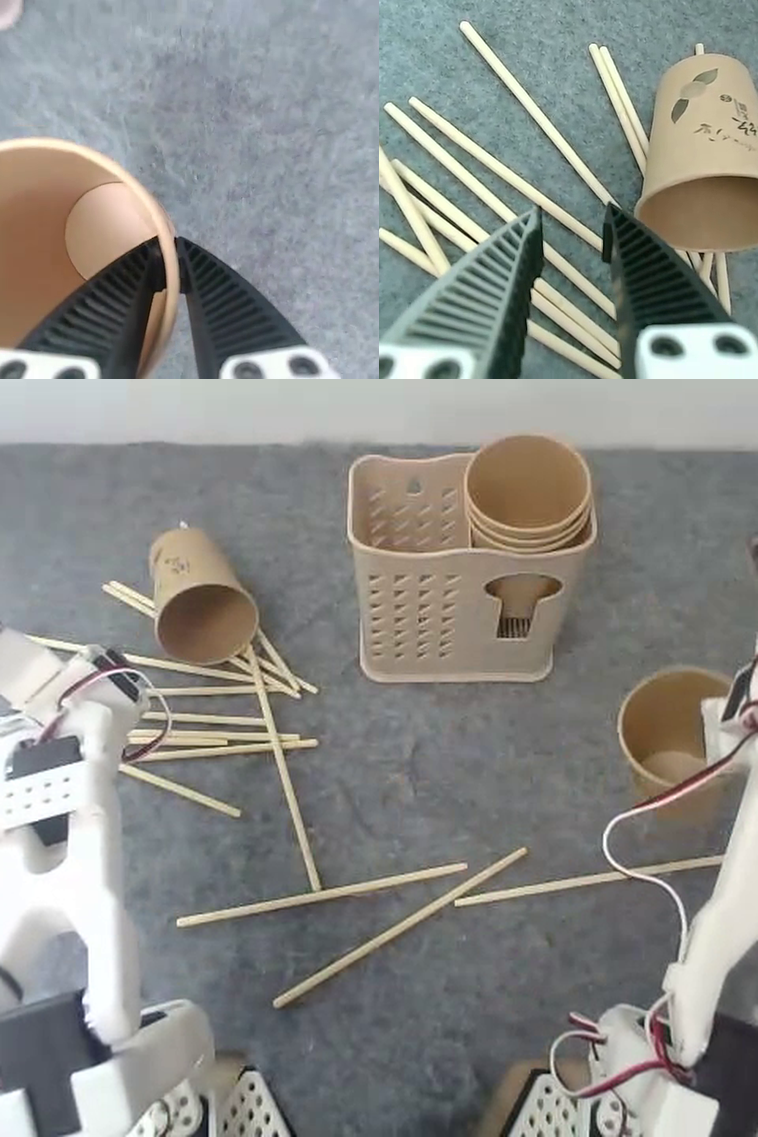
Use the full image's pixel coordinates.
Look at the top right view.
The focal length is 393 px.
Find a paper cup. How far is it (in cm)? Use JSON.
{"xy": [715, 171], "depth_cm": 15.1}
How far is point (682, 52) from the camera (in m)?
0.26
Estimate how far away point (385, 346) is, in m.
0.07
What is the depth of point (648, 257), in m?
0.11
